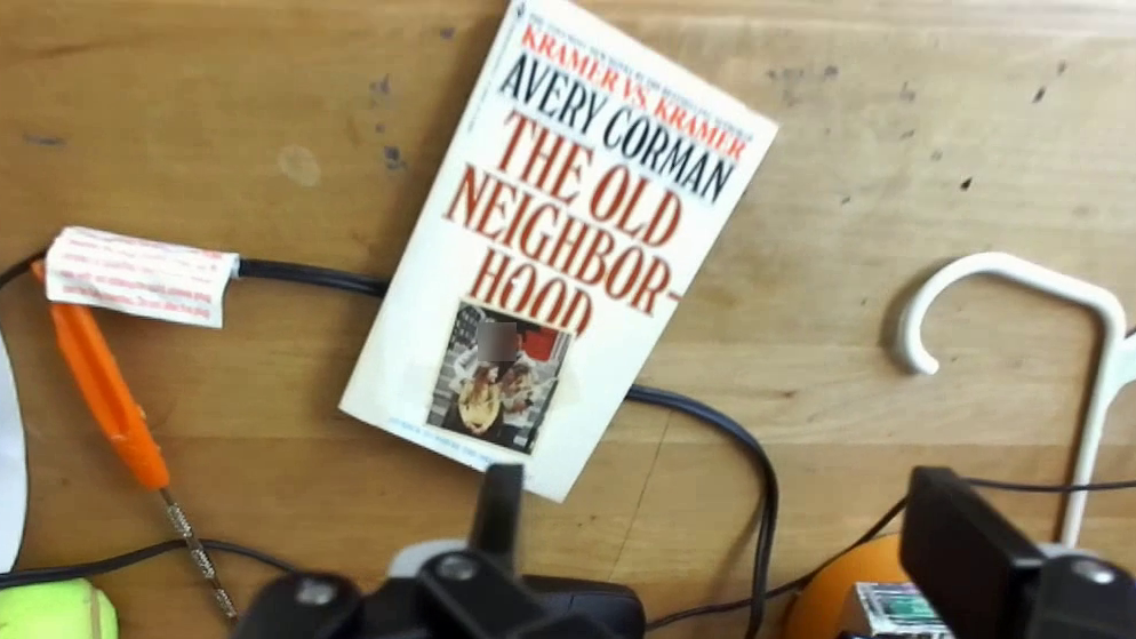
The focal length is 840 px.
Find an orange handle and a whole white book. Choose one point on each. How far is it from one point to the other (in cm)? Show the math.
Orange handle: at (110, 393), depth ≈ 33.0 cm
Whole white book: at (567, 245), depth ≈ 32.8 cm
Difference in the image plane ≈ 18.9 cm
Depth difference = 33.0 - 32.8 = 0.2 cm
Straight-line distance = √(difference in the image plane² + depth difference²) = √(18.9² + 0.2²) = 18.9 cm
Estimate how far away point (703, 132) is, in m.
0.319
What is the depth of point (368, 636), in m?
0.112
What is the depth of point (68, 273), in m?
0.323
